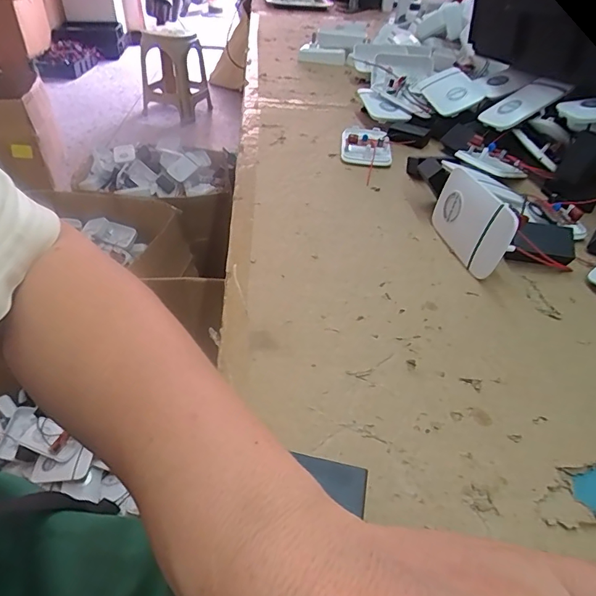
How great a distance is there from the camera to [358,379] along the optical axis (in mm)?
256

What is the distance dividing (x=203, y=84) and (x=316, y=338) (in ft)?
8.288

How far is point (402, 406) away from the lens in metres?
0.243

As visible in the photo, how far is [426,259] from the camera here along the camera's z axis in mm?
355

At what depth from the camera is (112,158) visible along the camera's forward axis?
117.4 cm

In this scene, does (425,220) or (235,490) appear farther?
(425,220)

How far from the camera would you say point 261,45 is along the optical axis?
0.922 m

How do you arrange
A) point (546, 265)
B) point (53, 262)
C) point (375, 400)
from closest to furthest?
1. point (53, 262)
2. point (375, 400)
3. point (546, 265)

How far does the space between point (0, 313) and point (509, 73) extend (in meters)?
0.562

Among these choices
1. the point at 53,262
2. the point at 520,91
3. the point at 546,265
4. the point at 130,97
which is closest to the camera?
the point at 53,262

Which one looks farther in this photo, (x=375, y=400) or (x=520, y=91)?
(x=520, y=91)

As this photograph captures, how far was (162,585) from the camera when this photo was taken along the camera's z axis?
317 mm

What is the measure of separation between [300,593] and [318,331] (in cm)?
18.3

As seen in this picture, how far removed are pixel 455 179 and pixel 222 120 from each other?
2270mm

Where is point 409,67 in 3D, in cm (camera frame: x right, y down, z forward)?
(16.8, -34.8, 65.7)

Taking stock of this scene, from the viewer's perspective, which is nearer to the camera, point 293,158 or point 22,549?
point 22,549

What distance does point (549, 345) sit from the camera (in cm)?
28.8

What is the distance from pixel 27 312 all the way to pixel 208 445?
111 millimetres

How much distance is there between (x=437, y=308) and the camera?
1.008 ft

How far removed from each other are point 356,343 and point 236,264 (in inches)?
4.40

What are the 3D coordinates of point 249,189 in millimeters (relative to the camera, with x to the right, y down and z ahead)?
(-47, -105, 421)

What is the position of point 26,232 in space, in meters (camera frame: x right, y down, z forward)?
(-0.124, -0.030, 0.199)

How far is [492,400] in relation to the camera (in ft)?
0.821
